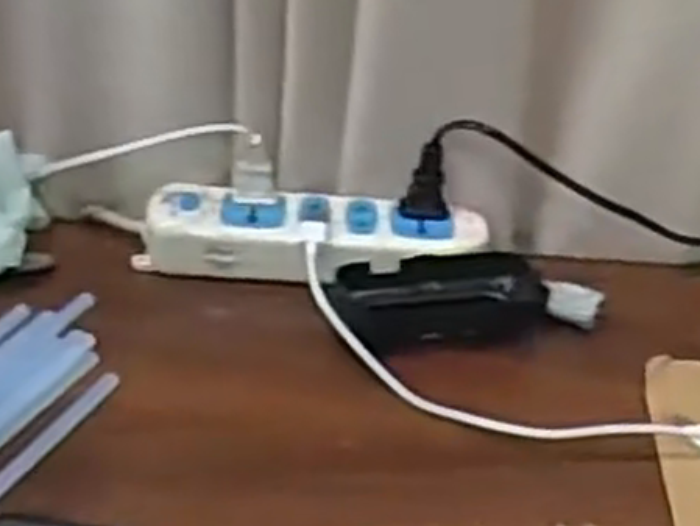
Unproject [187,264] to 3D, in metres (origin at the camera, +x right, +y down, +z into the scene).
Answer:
(-0.088, 0.001, 0.658)

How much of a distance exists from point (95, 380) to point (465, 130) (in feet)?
0.790

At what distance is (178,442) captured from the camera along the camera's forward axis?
1.754 feet

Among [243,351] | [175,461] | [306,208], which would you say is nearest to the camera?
[175,461]

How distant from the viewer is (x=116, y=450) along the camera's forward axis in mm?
526

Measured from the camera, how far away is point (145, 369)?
0.588 metres

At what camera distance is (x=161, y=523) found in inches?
19.34

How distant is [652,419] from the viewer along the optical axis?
1.912ft

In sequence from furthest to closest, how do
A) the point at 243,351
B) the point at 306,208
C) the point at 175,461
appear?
the point at 306,208
the point at 243,351
the point at 175,461

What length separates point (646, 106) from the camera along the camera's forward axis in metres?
0.659

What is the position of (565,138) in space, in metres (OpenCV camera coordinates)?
(0.120, -0.069, 0.672)

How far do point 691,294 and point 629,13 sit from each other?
0.166 m

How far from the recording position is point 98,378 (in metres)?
0.580

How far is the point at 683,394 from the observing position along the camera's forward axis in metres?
0.595

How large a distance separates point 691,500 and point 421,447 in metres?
0.125

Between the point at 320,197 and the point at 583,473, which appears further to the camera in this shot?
the point at 320,197

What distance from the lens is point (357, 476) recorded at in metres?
0.531

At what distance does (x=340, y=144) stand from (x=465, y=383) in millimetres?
163

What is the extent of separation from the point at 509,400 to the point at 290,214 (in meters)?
0.168

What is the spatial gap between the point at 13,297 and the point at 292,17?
20.5cm

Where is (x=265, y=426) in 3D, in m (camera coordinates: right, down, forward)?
(-0.039, 0.076, 0.550)

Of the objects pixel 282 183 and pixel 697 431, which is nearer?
pixel 697 431

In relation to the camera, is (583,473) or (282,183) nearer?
(583,473)
